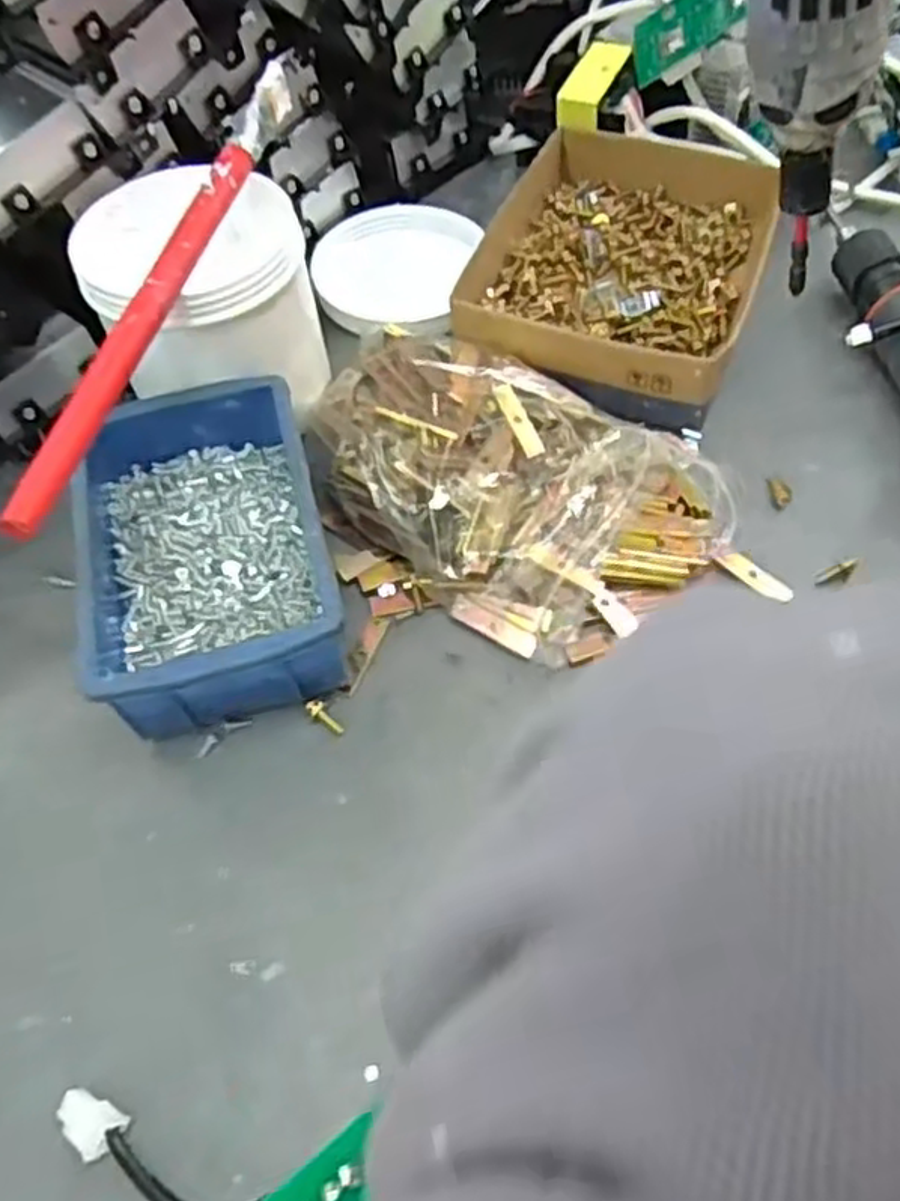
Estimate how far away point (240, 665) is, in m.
0.36
